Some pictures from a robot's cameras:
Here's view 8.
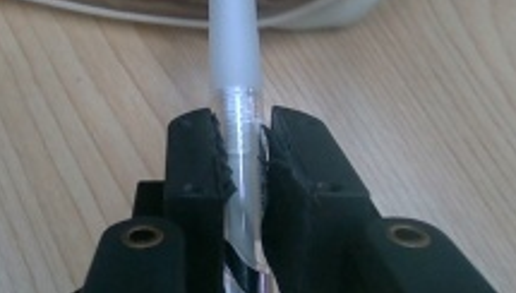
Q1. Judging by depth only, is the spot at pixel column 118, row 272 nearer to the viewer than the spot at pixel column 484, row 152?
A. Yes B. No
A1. A.

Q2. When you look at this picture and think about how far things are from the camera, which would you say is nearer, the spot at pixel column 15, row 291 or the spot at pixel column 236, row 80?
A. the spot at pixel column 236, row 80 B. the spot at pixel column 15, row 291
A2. A.

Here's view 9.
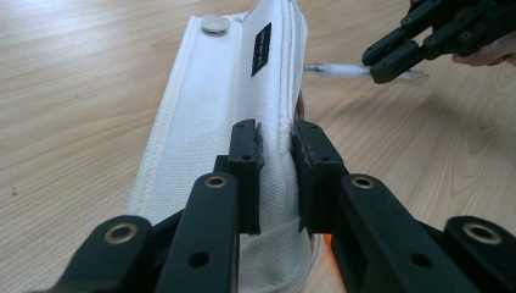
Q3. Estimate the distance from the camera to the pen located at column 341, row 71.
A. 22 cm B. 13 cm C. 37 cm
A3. A.

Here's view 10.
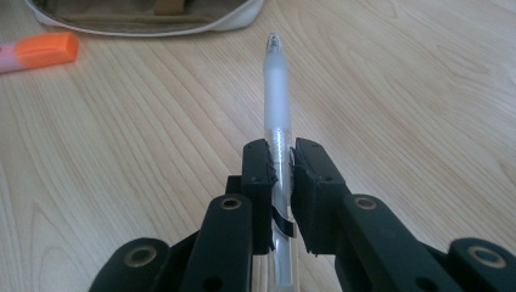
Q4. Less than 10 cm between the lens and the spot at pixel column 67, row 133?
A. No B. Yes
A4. A.

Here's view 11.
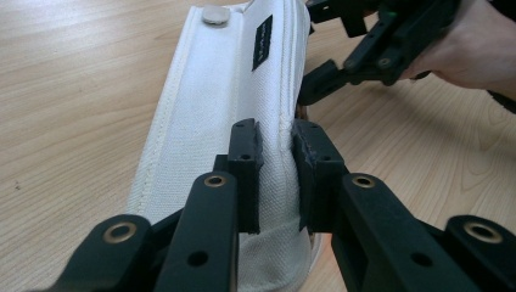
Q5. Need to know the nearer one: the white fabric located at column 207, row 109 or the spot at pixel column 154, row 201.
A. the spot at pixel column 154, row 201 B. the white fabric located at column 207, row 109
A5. A.

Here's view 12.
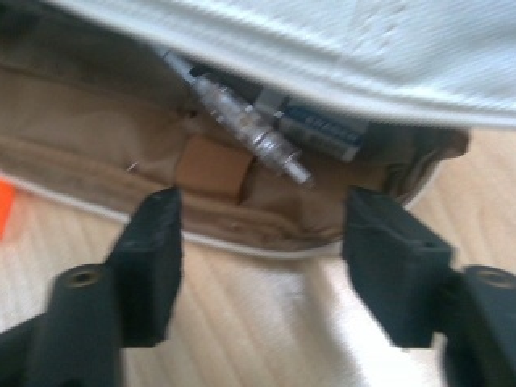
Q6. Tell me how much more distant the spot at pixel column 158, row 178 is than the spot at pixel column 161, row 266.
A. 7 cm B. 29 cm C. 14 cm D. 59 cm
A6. A.

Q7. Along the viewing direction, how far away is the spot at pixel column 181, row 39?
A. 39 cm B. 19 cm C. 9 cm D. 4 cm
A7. C.

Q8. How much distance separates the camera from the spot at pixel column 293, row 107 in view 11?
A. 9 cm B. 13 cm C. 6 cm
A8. B.

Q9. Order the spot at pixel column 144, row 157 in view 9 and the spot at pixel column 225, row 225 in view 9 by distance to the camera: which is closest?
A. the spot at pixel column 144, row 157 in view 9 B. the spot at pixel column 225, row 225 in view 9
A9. B.

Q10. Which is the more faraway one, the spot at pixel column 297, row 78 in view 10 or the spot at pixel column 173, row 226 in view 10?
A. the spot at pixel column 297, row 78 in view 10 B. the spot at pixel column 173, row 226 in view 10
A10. A.

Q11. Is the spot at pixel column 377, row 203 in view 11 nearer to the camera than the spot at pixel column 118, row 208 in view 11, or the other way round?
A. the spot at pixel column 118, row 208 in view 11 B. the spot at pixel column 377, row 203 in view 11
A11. B.

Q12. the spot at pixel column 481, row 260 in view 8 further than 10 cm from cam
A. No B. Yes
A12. B.

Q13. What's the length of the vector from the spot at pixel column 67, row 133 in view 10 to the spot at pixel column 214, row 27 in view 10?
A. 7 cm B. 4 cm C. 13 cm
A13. C.

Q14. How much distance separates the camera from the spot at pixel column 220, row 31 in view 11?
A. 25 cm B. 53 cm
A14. A.

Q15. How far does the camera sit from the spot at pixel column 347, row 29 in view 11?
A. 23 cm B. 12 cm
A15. A.

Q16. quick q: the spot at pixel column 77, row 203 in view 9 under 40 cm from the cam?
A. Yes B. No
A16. A.

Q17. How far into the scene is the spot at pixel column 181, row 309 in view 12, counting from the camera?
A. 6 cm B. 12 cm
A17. B.

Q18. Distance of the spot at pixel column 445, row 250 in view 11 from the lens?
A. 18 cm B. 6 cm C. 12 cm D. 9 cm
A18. B.

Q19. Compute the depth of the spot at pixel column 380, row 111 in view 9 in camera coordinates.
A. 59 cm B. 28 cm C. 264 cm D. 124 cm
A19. B.

